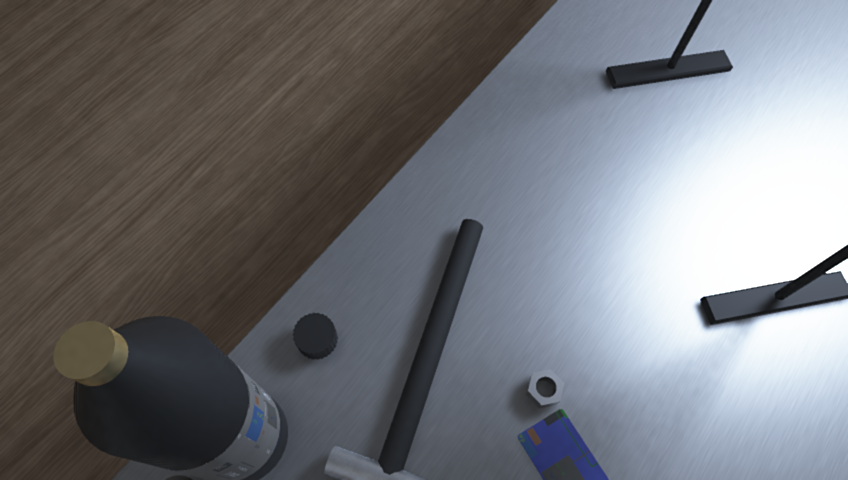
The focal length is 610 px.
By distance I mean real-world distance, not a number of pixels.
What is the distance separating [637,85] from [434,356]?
17.50 inches

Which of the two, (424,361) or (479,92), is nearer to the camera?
(424,361)

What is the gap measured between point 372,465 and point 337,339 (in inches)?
5.28

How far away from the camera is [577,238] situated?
68.4cm

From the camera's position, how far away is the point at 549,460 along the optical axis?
0.580 m

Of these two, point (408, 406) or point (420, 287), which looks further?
point (420, 287)

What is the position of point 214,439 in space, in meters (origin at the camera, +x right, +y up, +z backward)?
(-0.139, -0.132, -0.403)

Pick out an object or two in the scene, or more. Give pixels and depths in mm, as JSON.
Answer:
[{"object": "bottle", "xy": [170, 399], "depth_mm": 348}, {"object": "cap", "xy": [315, 336], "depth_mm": 606}]

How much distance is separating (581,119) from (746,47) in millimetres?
263

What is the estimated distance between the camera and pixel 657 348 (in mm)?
630

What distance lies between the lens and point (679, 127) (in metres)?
0.752

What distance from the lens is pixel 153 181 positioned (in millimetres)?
1549

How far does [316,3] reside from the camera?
5.980 ft

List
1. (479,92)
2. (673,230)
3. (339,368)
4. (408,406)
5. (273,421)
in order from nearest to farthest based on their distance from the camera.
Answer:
(273,421) < (408,406) < (339,368) < (673,230) < (479,92)

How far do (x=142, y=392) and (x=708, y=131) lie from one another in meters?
0.690

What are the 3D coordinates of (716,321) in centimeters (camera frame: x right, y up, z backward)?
(30.4, -8.5, -63.2)

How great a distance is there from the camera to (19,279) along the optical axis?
56.27 inches

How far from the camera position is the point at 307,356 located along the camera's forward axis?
614 millimetres
